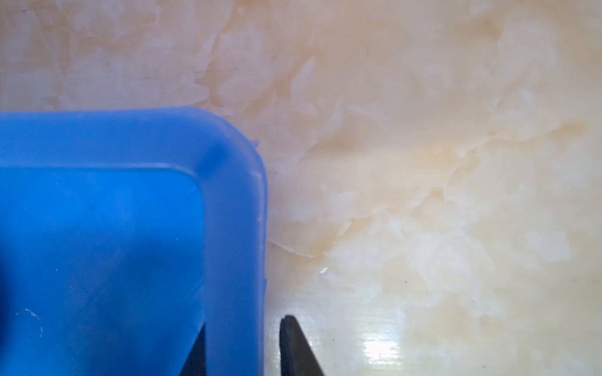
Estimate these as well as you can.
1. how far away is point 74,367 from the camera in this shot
It's roughly 16.4 centimeters from the lens.
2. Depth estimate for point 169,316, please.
About 15.8 centimeters.
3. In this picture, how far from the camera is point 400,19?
Roughly 14.2 centimeters.
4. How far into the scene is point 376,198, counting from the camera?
Somewhere near 15.7 centimeters.
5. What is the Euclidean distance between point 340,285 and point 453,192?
That's roughly 7.1 centimeters.
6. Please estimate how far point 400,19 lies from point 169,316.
18.7 centimeters or so.
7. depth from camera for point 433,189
Maybe 15.7 centimeters.
